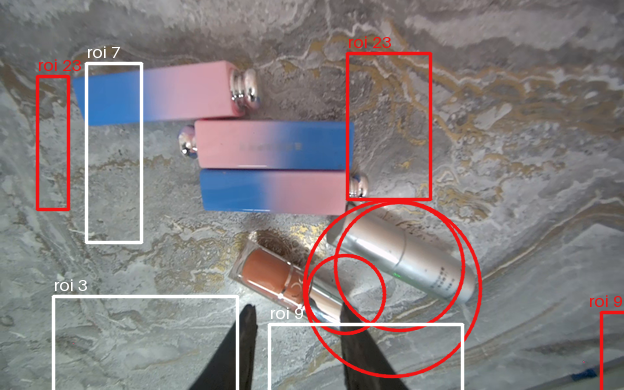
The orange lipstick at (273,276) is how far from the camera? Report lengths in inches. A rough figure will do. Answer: Around 5 inches
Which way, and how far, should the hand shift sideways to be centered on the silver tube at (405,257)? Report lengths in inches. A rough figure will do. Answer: 2 inches to the right
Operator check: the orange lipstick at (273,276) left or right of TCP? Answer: Left
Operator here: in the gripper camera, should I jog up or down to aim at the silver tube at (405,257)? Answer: Up
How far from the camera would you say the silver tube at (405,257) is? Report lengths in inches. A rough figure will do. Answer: Around 4 inches
